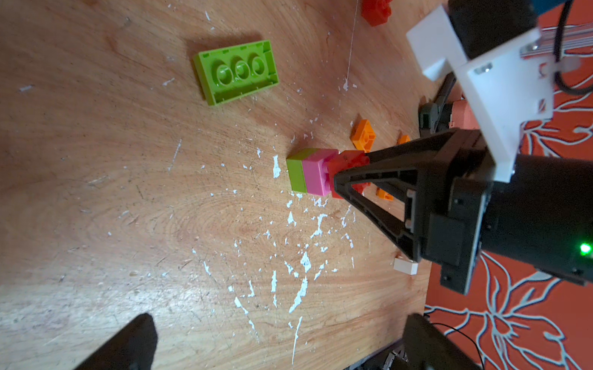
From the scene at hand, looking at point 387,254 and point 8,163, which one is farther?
point 387,254

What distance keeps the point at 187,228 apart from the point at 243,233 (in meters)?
0.052

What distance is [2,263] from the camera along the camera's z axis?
0.108 metres

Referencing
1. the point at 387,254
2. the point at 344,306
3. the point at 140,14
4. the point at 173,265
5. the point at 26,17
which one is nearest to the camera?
the point at 26,17

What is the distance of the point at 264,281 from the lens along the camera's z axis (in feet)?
0.782

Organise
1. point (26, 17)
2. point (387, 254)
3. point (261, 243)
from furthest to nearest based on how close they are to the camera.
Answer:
point (387, 254), point (261, 243), point (26, 17)

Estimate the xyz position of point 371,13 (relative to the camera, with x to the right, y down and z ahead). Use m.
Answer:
(0.089, -0.193, 0.311)

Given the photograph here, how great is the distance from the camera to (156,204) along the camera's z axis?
157mm

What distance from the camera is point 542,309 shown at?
629 millimetres

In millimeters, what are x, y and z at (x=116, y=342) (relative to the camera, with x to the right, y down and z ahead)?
(-57, 46, 76)

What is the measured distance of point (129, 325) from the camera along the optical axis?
8.3 centimetres

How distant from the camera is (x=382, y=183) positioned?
0.678 feet

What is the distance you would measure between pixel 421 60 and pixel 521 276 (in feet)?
2.434

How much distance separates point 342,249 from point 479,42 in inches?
9.96

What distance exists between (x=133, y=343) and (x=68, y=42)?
13.5 centimetres

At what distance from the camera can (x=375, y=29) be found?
1.129ft

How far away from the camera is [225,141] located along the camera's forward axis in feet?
0.625

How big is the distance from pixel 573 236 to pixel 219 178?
21.3 centimetres

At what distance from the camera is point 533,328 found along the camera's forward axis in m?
0.631

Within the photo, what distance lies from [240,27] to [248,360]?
10.59 inches

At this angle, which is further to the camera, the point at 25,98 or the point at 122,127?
the point at 122,127

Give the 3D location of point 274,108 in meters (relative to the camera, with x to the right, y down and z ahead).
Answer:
(-0.020, -0.064, 0.225)

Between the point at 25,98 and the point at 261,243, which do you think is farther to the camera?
the point at 261,243
